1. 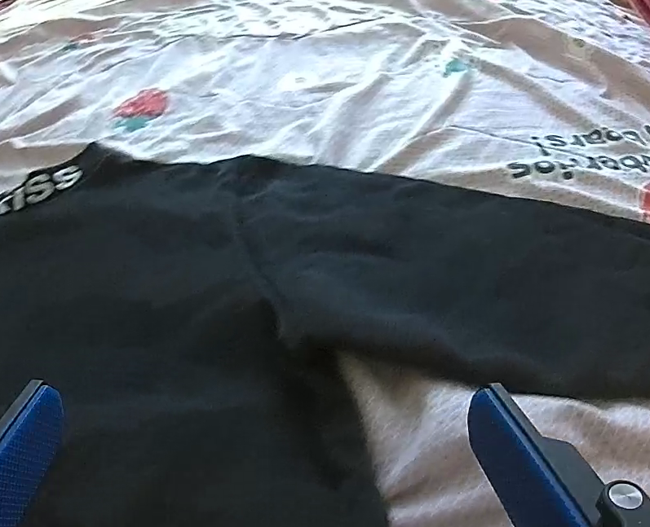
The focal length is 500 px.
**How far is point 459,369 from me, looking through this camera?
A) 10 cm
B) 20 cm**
B) 20 cm

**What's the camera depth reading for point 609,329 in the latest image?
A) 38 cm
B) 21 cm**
B) 21 cm

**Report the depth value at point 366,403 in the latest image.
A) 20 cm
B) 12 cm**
A) 20 cm

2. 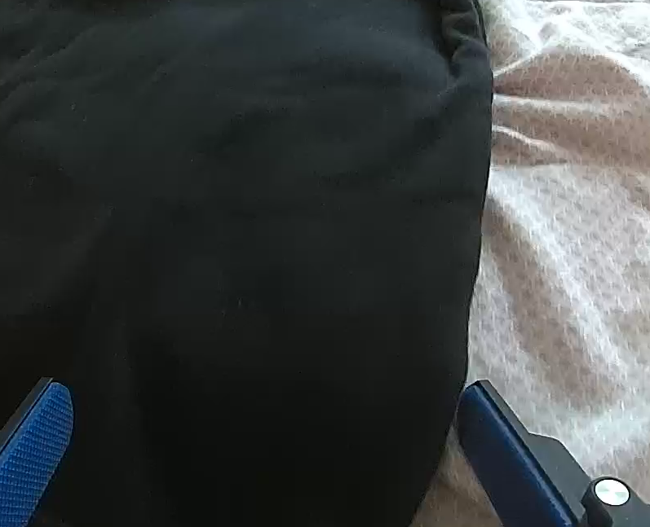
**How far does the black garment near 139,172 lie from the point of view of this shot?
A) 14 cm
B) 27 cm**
A) 14 cm

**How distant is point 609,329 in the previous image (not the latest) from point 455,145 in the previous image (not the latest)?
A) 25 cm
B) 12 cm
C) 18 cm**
C) 18 cm

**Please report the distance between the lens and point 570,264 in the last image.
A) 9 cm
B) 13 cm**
B) 13 cm

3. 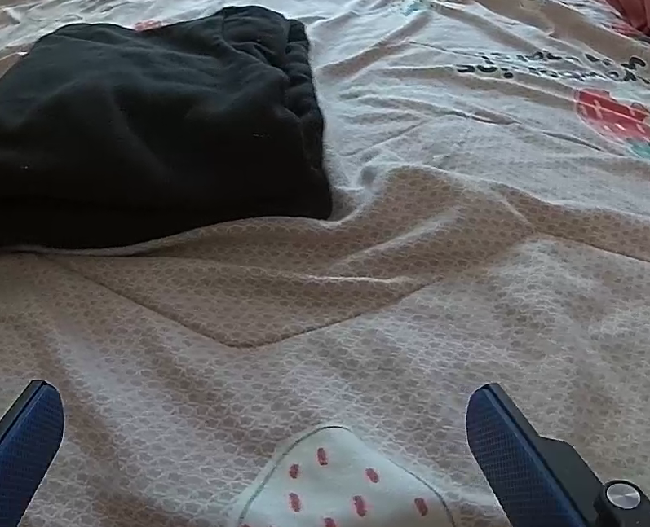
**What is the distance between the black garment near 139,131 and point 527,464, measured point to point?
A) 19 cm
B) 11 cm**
A) 19 cm

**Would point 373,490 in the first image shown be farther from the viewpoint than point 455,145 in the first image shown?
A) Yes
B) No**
B) No

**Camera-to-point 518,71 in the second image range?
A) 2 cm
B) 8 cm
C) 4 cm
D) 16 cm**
D) 16 cm

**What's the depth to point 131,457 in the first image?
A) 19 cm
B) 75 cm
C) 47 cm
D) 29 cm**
A) 19 cm

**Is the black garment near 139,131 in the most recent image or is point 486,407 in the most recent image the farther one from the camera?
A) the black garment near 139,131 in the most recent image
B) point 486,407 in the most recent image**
A) the black garment near 139,131 in the most recent image

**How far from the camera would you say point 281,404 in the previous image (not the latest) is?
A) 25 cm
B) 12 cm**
B) 12 cm

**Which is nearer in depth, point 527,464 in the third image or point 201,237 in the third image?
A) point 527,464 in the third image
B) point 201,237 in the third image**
A) point 527,464 in the third image

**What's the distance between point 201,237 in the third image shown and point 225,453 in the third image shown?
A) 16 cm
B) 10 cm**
B) 10 cm

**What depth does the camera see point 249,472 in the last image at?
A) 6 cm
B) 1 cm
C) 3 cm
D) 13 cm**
D) 13 cm

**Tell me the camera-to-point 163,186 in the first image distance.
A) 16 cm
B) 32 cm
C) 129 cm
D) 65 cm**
B) 32 cm

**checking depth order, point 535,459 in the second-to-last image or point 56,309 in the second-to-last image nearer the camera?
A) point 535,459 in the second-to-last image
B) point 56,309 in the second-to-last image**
A) point 535,459 in the second-to-last image

